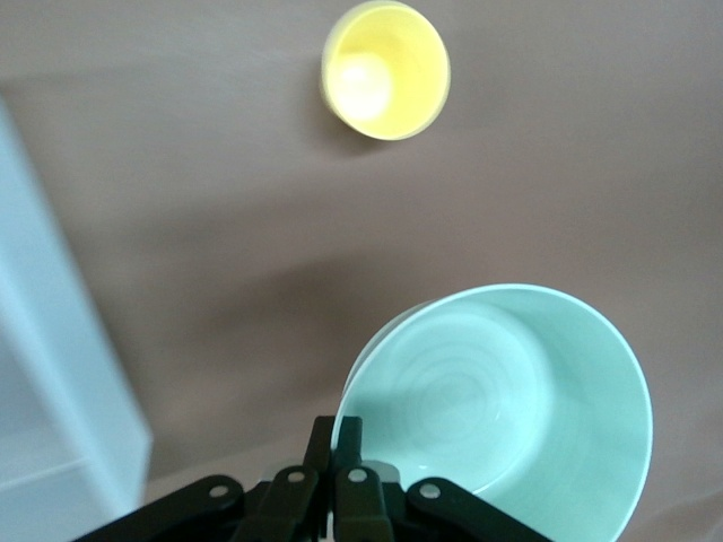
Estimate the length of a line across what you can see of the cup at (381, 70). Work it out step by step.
Actual span ≈ 8.9 cm
Opposite edges: (322, 70), (449, 70)
Span in the image = 449 − 322 = 127 px
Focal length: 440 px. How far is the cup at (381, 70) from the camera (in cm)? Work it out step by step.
Distance from the camera = focal length × actual span / span in the image = 440 × 8.9 / 127 = 30.8 cm
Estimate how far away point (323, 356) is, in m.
0.402
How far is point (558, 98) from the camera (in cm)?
38.3
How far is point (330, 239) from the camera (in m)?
0.371
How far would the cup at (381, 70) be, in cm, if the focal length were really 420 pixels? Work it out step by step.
Distance from the camera = focal length × actual span / span in the image = 420 × 8.9 / 127 = 29.4 cm
